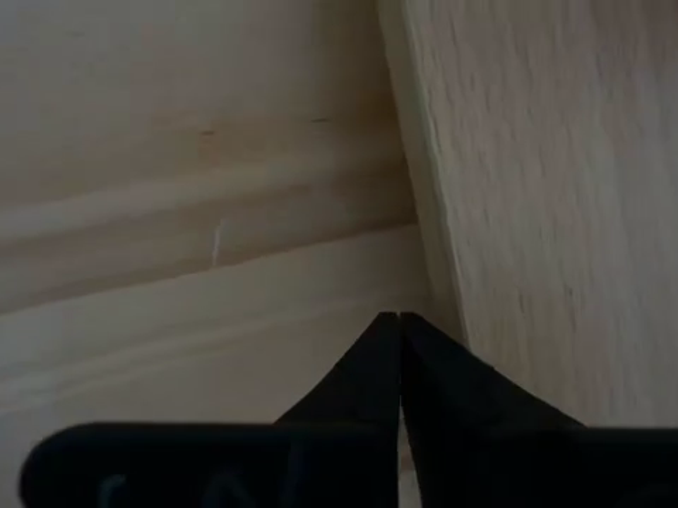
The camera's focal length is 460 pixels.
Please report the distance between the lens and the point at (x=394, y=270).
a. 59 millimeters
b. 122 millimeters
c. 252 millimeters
b
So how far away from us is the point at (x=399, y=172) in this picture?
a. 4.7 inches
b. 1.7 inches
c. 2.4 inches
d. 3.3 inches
a
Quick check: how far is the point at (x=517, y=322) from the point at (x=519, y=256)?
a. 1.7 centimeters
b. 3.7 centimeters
a
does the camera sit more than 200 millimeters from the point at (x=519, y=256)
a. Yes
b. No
b
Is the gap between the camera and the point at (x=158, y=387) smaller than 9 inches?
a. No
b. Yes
b
